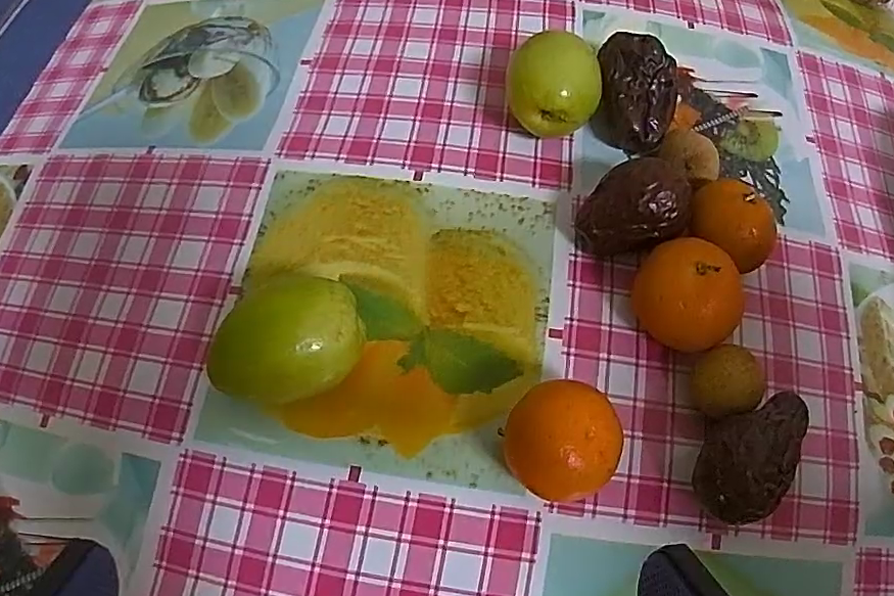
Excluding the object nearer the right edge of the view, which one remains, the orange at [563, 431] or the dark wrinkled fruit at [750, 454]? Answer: the orange
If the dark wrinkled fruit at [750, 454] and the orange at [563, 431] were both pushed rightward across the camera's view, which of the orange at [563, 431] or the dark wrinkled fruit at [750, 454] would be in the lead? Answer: the dark wrinkled fruit
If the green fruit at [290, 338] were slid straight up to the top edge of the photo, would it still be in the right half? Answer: no
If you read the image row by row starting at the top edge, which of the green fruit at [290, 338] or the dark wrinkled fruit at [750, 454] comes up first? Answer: the green fruit
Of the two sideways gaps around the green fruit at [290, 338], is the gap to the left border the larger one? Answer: no
